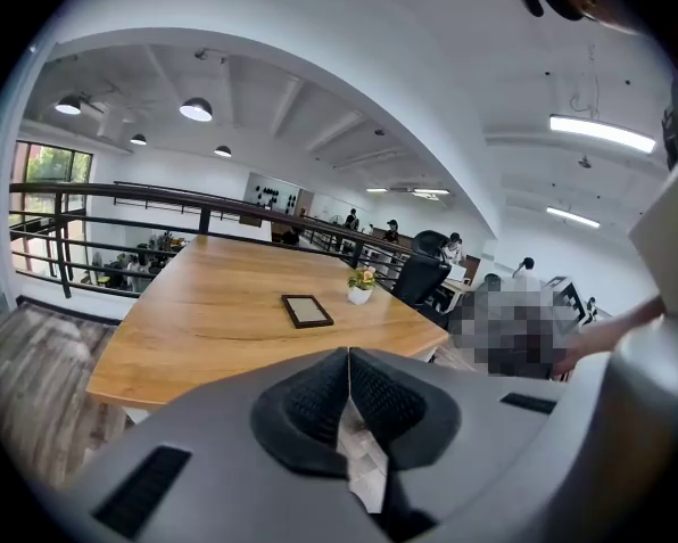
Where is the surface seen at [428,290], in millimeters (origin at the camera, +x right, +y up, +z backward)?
(610, -136, -1089)

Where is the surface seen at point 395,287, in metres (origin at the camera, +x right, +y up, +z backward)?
(0.340, -0.098, -1.004)

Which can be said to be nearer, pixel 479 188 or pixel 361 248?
pixel 361 248

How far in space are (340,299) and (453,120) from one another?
2843 mm

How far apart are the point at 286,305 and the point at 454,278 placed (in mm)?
2724

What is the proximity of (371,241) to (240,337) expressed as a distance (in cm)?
146.8

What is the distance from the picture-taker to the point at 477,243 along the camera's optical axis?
4134 millimetres

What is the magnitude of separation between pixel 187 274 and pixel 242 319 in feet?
0.917

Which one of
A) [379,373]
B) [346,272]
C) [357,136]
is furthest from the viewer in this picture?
[357,136]

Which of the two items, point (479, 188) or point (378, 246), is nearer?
point (378, 246)

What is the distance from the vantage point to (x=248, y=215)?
3.459ft

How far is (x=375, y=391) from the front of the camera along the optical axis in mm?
80

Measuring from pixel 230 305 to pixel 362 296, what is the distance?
0.442 metres

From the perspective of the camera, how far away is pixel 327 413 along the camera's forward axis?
80 millimetres

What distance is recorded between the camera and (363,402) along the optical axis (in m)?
0.090

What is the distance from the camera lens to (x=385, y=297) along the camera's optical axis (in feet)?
2.689

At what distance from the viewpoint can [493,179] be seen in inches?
102.54

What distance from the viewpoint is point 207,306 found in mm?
368

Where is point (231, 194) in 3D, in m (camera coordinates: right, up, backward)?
(-3.467, 2.456, -4.722)

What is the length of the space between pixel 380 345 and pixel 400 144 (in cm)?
463.4

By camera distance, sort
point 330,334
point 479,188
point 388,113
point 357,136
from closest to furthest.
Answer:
point 330,334 < point 388,113 < point 479,188 < point 357,136

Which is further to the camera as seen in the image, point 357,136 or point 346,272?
point 357,136

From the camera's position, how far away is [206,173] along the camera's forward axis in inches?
161.73
